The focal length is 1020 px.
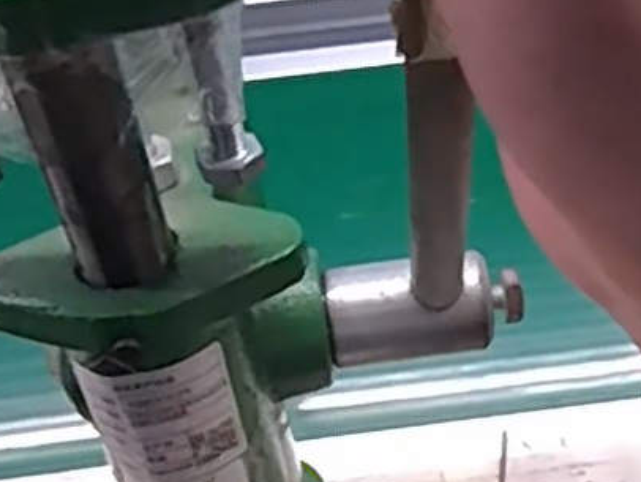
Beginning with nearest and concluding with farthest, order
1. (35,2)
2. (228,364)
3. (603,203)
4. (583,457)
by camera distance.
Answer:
1. (603,203)
2. (35,2)
3. (228,364)
4. (583,457)

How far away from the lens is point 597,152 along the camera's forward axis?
0.339 ft

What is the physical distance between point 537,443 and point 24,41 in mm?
404

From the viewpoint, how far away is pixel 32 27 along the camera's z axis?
18.7 centimetres

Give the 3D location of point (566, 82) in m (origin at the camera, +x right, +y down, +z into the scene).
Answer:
(0.024, -0.015, 0.098)

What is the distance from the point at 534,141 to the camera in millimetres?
105

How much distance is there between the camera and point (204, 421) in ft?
0.833

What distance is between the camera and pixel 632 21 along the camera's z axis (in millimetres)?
92

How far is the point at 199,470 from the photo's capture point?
26.2 centimetres

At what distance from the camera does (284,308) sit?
270 millimetres

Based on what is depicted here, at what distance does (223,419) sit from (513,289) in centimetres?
8.8

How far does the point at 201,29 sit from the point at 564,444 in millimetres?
385

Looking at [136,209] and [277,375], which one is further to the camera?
[277,375]

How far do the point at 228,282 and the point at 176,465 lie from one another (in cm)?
5.5

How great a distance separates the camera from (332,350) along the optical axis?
281 millimetres

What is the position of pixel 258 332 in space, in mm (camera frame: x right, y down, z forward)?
(-16, 24, 269)

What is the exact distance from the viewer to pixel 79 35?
0.625ft

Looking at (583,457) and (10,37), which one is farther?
(583,457)

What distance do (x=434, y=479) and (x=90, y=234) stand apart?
0.334 metres

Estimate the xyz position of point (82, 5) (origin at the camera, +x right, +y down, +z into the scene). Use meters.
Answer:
(-0.041, -0.041, 0.188)

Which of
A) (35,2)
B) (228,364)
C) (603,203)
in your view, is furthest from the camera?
(228,364)
